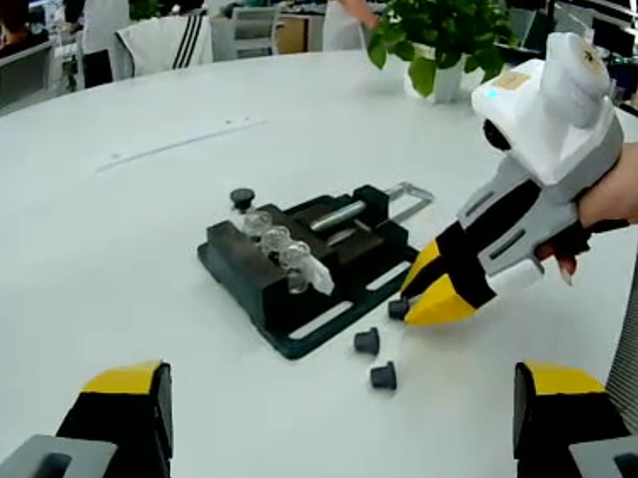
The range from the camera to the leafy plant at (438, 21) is 635 mm.
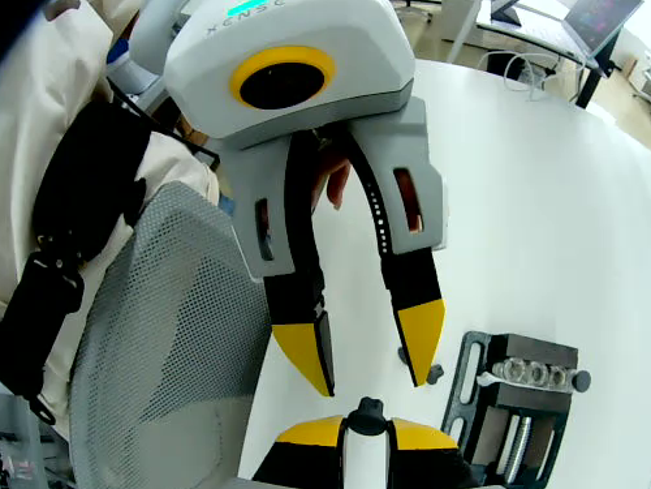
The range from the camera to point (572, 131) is 313 mm.
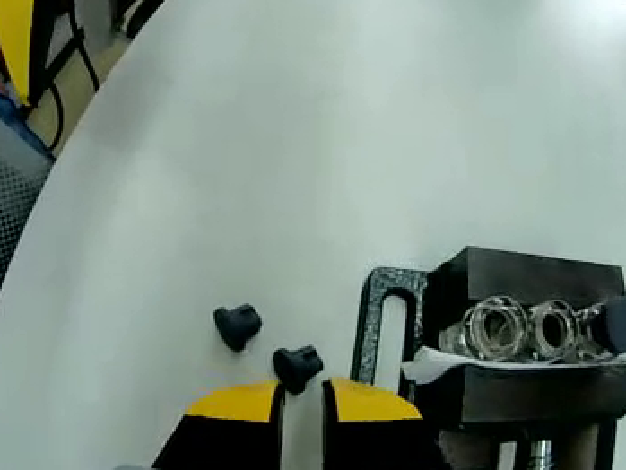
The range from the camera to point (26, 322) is 145 mm.
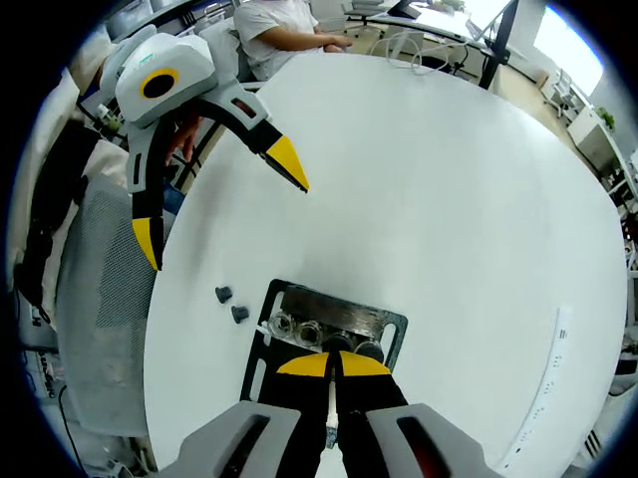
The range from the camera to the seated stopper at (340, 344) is 128 mm.
